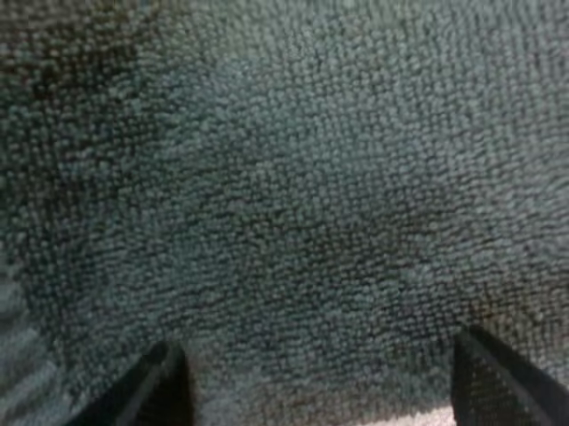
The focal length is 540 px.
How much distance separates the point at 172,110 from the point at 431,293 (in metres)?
0.064

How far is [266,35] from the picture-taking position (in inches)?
3.98

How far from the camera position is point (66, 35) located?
10.0cm

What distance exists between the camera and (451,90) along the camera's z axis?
0.108m

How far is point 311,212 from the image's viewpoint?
0.109 metres

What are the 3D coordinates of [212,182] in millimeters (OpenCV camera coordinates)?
(-17, -8, 109)

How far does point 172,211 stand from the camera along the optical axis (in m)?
0.109

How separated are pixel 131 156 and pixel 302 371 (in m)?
0.058

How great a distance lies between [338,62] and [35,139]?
0.060 m

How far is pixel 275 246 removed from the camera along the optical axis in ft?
0.366

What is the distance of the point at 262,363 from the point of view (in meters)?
0.117

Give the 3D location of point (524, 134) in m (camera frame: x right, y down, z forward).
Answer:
(0.044, -0.017, 0.107)

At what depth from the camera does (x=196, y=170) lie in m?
0.108

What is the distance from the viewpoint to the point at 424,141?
0.107 metres

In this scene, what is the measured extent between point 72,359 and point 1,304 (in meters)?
0.018

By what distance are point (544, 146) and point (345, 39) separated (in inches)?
1.75

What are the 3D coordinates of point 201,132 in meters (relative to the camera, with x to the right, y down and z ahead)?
(-0.019, -0.018, 0.107)

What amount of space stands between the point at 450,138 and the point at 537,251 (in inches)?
1.19
